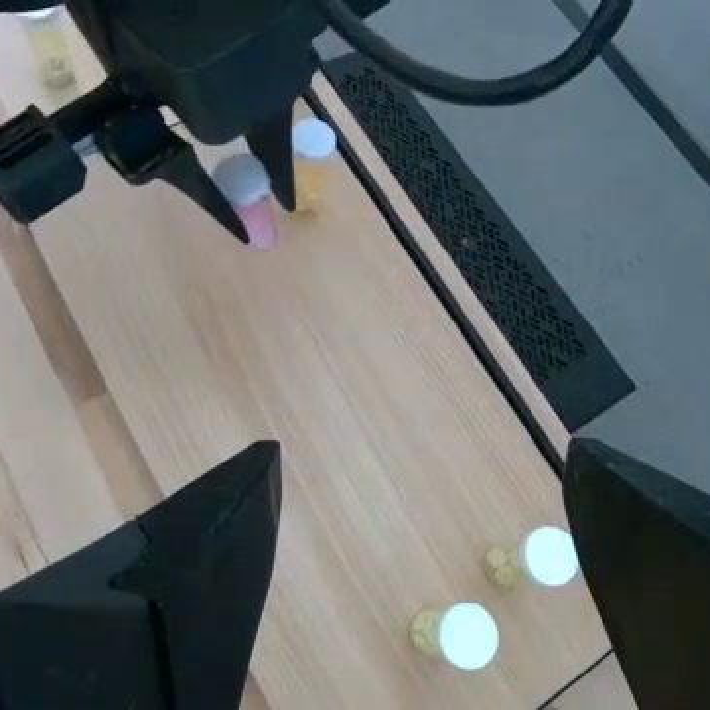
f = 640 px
**Question:** my fingertips and the pink-pill bottle at (x=243, y=178): how far apart? No need to be exact.
**Answer:** 0.24 m

**Question:** In the picture from the camera on the wrist, what's the up/down difference between the small white-capped yellowish medicine bottle at (x=312, y=131) and the gripper's direction line? No need to be exact.
**Answer:** 0.05 m up

**Question:** Would the gripper have to move left or right to meet the small white-capped yellowish medicine bottle at (x=312, y=131)?
**Answer:** left

